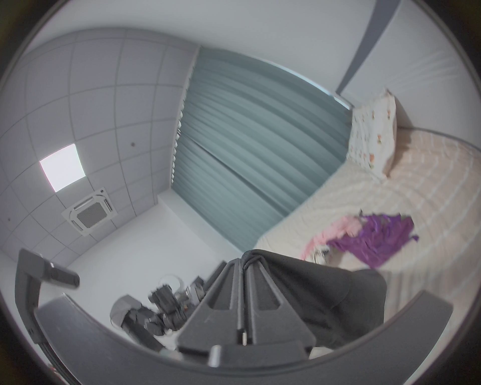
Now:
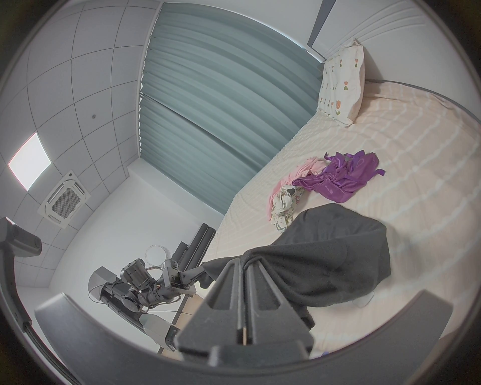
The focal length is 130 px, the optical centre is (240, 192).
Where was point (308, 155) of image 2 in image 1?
[341, 209]
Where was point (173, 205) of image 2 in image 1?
[196, 238]
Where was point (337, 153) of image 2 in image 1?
[373, 214]
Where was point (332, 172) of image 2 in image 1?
[368, 236]
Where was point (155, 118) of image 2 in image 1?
[189, 154]
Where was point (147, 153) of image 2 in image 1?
[178, 186]
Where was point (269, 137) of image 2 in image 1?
[298, 183]
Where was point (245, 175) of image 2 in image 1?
[272, 218]
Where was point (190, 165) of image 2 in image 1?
[217, 202]
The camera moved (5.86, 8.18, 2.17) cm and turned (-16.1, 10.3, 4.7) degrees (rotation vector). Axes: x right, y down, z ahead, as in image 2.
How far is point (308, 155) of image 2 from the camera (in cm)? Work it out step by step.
In image 1: (341, 209)
Lens distortion: too large to triangulate
Estimated depth ~ 71.2 cm
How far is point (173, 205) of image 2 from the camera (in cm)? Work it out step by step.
In image 1: (196, 238)
Lens distortion: small
Without the rotation = (196, 238) rotated by (16.1, -10.3, -4.7) degrees = (174, 206)
Disparity in x = 174 - 173 = 1 px, too small to triangulate
Estimated depth ~ 293.6 cm
